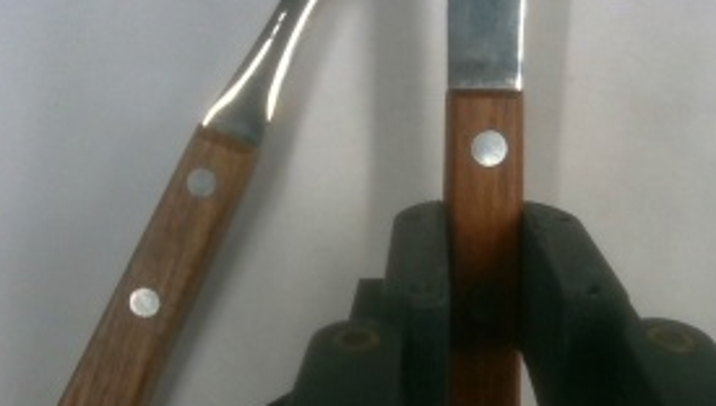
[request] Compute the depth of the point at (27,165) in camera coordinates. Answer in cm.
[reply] 13.2
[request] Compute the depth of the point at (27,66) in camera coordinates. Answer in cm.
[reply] 13.2
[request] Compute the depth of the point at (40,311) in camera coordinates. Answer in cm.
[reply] 13.3
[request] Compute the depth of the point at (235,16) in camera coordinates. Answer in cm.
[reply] 13.2
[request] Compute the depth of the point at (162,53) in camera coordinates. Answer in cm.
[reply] 13.2
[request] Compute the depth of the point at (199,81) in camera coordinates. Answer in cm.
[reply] 13.2
